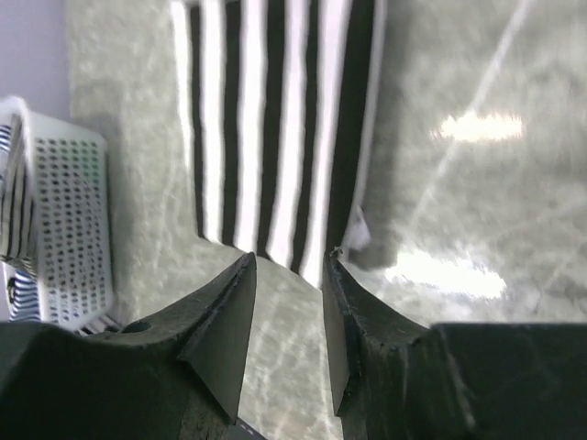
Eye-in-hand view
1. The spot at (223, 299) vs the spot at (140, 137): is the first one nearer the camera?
Yes
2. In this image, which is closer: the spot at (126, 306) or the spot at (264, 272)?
The spot at (264, 272) is nearer.
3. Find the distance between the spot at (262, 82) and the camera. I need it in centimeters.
Roughly 25.7 cm.
